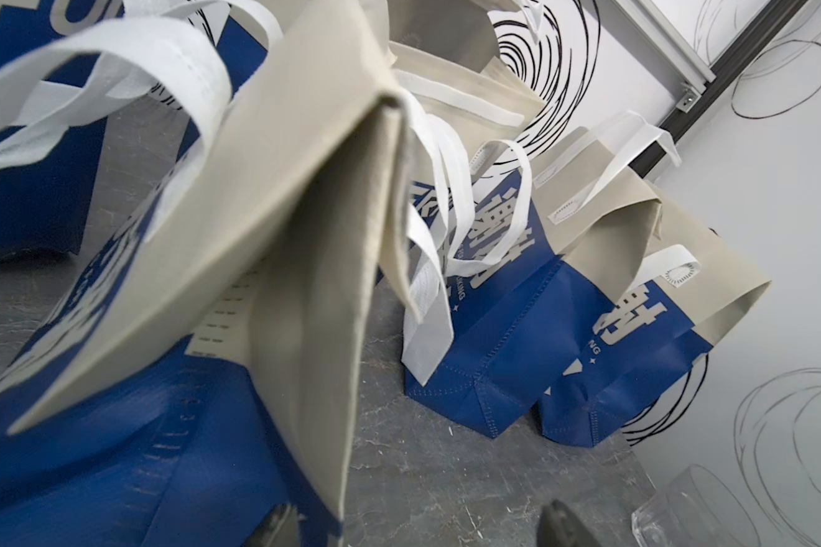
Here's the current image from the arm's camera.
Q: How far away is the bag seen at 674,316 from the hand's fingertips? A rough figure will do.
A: 0.42 meters
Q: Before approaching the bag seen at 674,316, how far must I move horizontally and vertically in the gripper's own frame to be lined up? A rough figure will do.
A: right: 0.26 meters, down: 0.13 meters
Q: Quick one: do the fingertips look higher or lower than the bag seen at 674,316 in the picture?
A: lower
